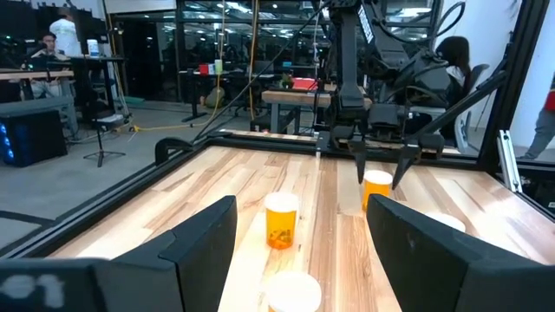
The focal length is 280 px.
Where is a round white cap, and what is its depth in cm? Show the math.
Pixel: (280, 202)
Edge pixels: (264, 202), (298, 202)
Size in pixels = 298 − 264 = 34 px
Physical size ≈ 4.6 cm
Depth = focal length × physical size ÷ size in pixels = 280 × 4.6 ÷ 34 = 37.9 cm
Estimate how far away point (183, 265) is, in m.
0.062
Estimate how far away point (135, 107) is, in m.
4.557
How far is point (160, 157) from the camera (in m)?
0.709
